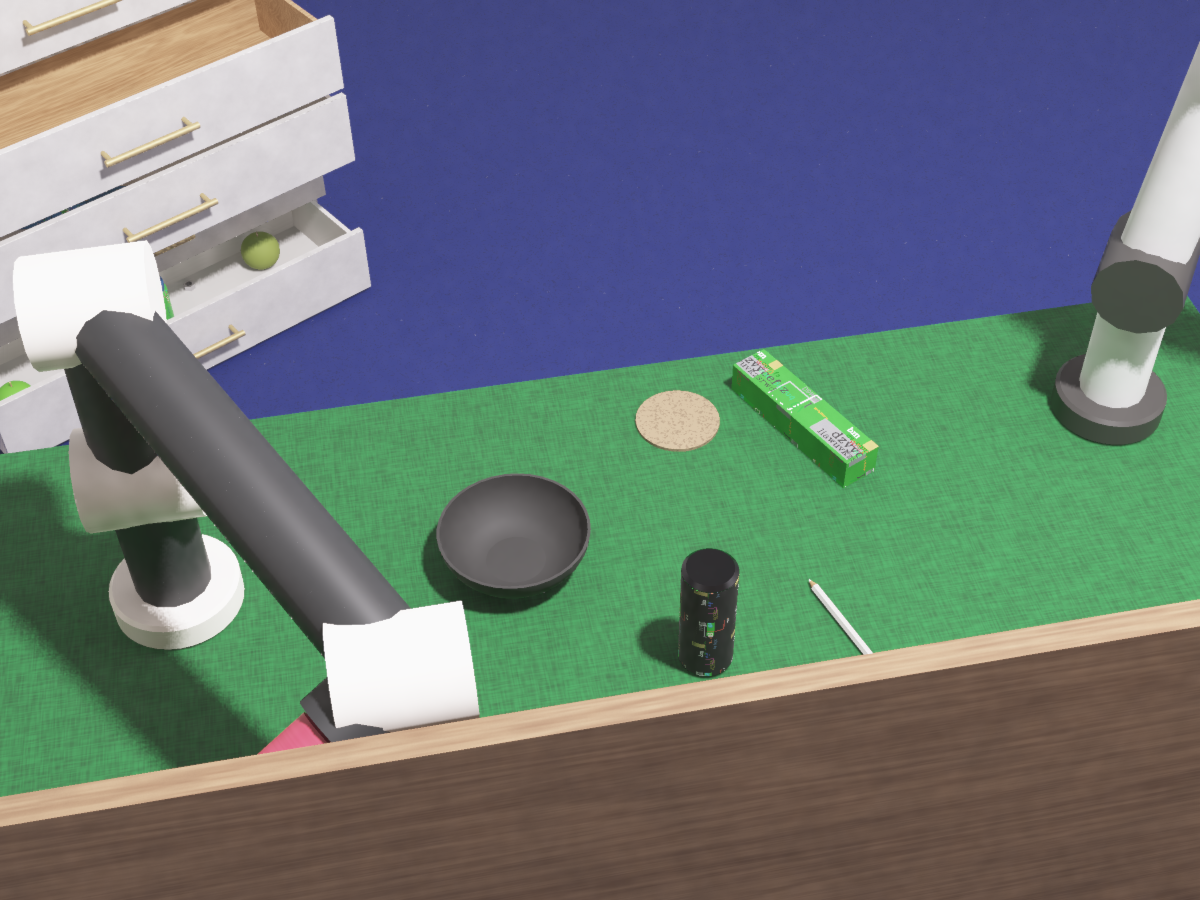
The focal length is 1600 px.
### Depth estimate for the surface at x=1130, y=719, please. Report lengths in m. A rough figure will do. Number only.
1.1

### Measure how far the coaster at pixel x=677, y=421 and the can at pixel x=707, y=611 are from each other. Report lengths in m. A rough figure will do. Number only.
0.4

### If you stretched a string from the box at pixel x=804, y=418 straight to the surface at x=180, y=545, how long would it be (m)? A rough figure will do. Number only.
0.7

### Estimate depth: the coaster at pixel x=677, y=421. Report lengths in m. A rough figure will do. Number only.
1.8

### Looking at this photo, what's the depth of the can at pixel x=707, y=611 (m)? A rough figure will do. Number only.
1.5

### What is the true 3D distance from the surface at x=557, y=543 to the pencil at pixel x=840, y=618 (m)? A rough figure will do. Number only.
0.3

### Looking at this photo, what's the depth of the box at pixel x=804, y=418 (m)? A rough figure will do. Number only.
1.7

